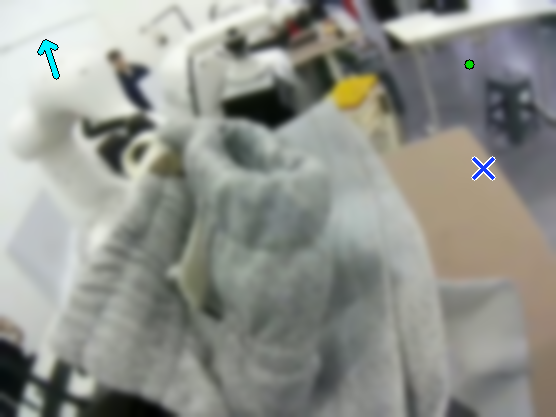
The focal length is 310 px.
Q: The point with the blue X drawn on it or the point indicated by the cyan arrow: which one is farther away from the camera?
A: point indicated by the cyan arrow
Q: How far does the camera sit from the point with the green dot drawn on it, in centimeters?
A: 260
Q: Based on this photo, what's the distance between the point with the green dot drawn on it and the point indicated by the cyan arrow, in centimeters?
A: 459
